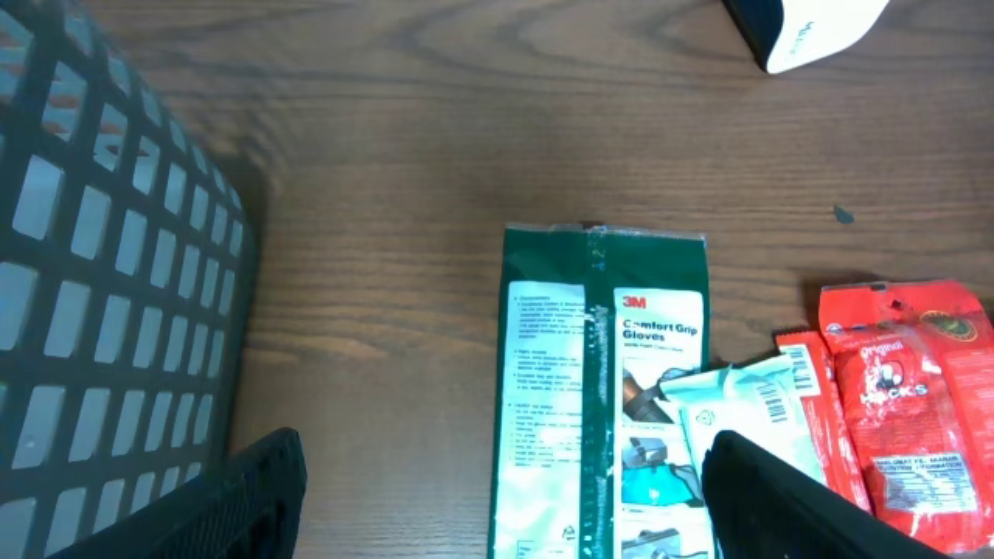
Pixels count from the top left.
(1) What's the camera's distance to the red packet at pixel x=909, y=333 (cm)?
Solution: 30.3 cm.
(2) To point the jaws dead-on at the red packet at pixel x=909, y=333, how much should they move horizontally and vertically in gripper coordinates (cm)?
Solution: 24.8 cm right / 9.0 cm down.
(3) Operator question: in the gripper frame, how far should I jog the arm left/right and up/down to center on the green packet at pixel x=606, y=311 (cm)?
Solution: 6.9 cm right / 9.0 cm down.
